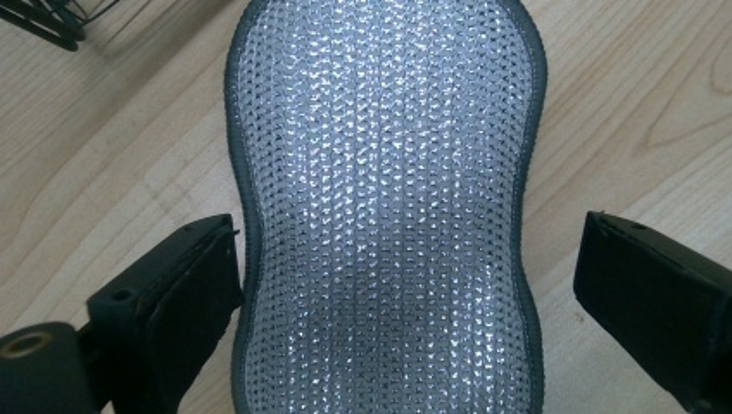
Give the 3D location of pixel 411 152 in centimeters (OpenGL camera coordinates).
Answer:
(1.4, 1.6, -11.3)

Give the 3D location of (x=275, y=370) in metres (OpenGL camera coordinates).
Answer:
(-0.028, -0.051, -0.115)

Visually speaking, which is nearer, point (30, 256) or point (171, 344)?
point (171, 344)

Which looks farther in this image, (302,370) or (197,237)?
(302,370)

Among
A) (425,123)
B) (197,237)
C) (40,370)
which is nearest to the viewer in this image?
(40,370)

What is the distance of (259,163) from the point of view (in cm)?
11.5

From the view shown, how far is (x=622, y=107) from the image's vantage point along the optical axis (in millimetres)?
122

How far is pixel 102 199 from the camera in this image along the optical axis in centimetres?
13.0

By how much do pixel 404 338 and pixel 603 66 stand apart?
4.30 inches

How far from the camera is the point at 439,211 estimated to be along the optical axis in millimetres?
114

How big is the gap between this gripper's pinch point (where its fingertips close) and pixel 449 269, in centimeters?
2.0

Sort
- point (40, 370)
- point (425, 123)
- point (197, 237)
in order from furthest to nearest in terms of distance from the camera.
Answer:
point (425, 123)
point (197, 237)
point (40, 370)

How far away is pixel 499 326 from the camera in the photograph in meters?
0.115

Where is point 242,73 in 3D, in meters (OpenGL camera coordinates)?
(-0.037, 0.041, -0.114)

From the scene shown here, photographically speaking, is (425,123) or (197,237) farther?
(425,123)

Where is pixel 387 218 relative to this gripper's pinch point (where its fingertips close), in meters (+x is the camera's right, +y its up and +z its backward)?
(-0.004, 0.003, -0.001)

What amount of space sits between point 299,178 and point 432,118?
44mm

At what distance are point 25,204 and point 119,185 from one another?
35 millimetres

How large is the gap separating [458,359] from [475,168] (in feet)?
0.193

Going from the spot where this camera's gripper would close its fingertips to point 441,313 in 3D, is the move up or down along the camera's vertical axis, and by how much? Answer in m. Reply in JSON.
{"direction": "down", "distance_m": 0.026}

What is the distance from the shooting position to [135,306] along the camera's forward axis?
58 millimetres

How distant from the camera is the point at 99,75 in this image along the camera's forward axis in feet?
0.421

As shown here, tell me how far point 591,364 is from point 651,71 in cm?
9.9

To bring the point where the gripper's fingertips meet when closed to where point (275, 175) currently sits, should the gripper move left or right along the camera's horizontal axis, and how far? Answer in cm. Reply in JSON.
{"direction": "left", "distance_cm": 3.8}

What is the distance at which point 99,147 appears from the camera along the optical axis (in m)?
0.130

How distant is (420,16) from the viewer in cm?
11.2
